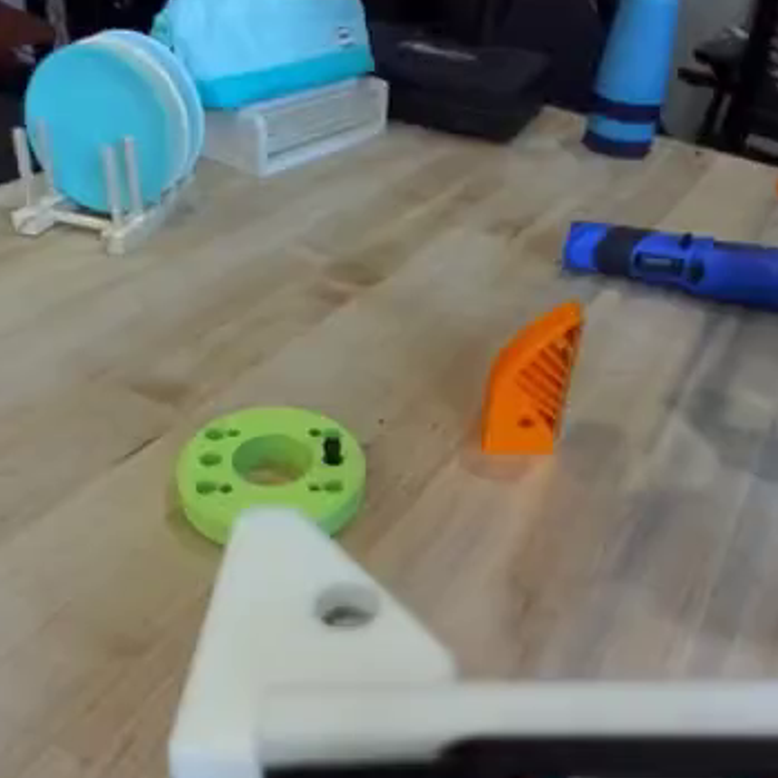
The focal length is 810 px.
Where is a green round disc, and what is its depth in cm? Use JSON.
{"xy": [273, 455], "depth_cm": 41.0}
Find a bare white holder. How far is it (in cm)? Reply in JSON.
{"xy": [130, 224], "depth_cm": 58.1}
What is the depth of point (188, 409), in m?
0.45
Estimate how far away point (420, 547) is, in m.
0.38
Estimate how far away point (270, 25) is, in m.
0.70
